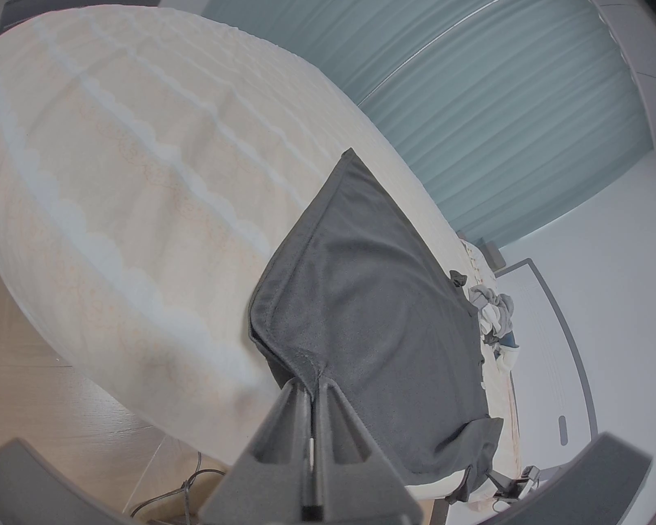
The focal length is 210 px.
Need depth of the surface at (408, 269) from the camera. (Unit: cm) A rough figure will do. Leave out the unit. 29
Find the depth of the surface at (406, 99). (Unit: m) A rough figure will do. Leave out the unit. 1.25
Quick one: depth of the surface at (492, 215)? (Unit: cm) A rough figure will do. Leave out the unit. 160
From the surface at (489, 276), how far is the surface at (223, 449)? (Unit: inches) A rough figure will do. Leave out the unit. 60
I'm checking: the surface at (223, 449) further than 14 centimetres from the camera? no
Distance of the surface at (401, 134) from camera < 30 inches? no
